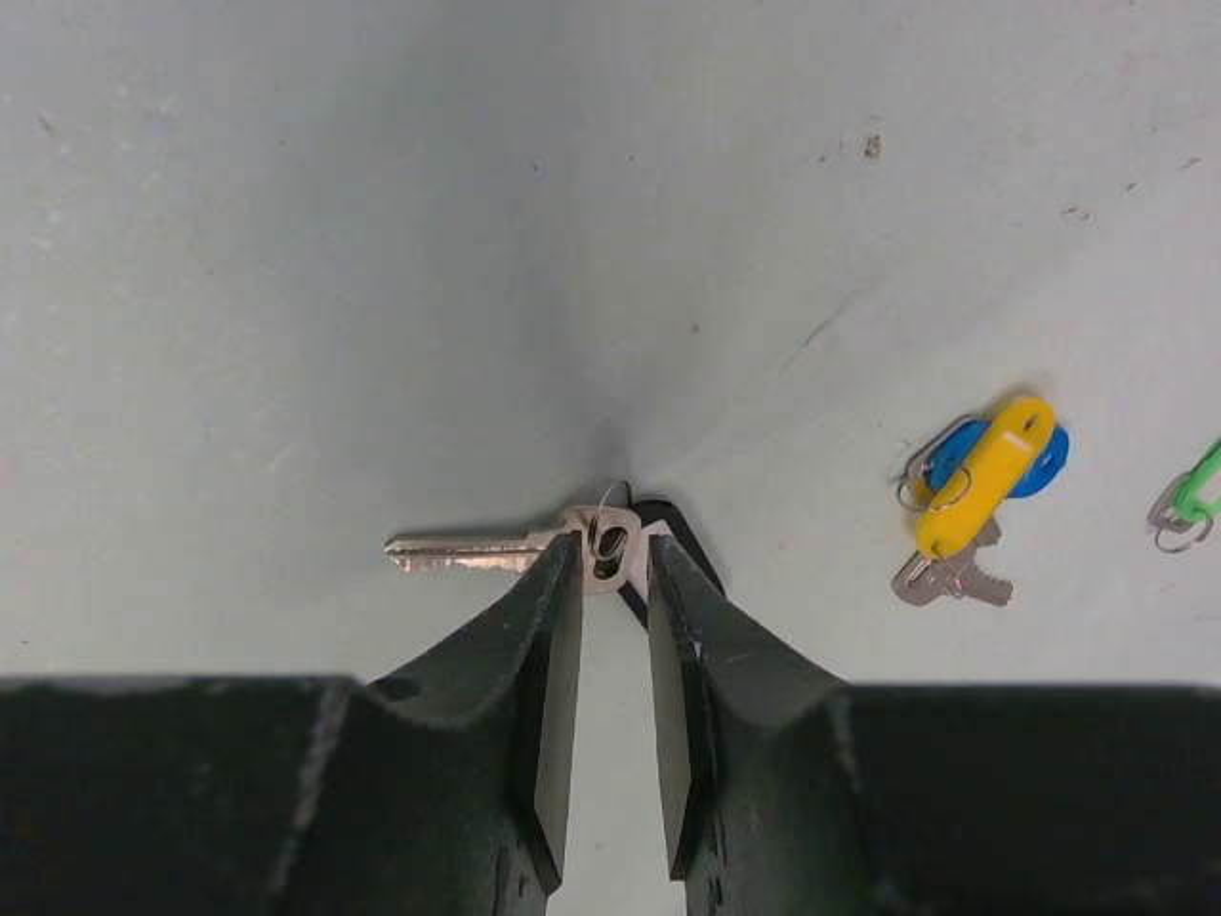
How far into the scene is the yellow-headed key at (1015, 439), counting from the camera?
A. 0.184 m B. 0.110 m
A. 0.184 m
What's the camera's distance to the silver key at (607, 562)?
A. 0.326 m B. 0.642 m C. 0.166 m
C. 0.166 m
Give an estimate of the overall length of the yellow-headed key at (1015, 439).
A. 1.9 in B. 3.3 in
A. 1.9 in
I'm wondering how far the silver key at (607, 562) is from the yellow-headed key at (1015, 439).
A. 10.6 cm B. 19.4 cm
A. 10.6 cm
